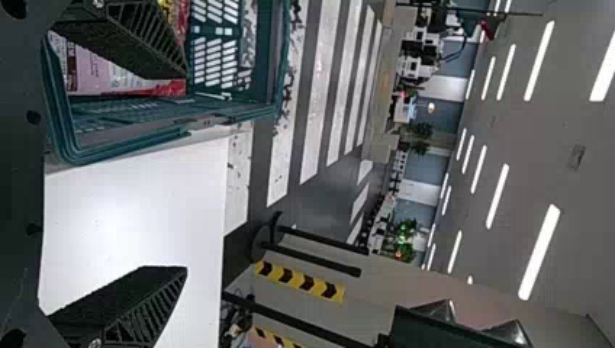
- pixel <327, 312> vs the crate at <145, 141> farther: pixel <327, 312>
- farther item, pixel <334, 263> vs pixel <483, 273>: pixel <483, 273>
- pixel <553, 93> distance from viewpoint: 4.33 m
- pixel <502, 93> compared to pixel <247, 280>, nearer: pixel <247, 280>
